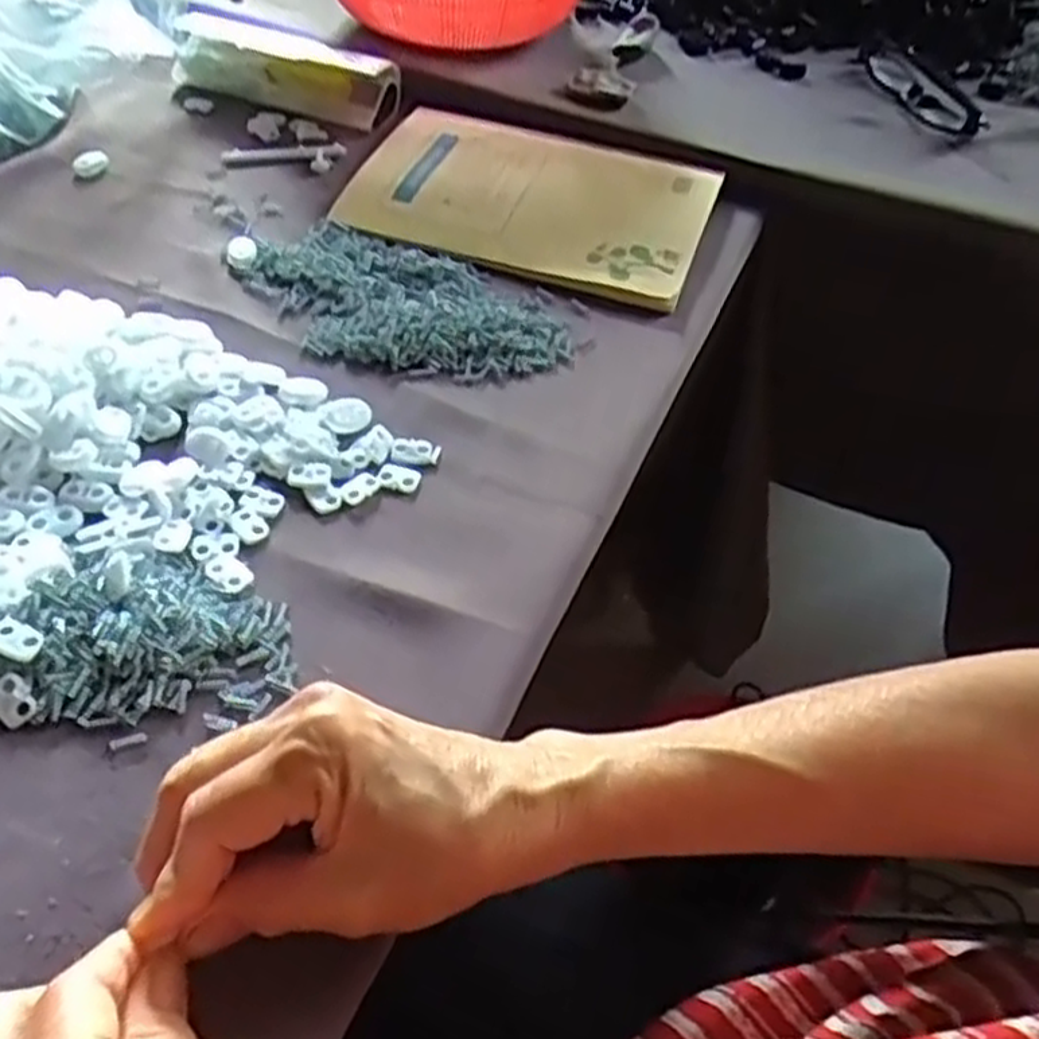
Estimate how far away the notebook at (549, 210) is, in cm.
57.9
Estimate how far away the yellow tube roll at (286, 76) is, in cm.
63.9
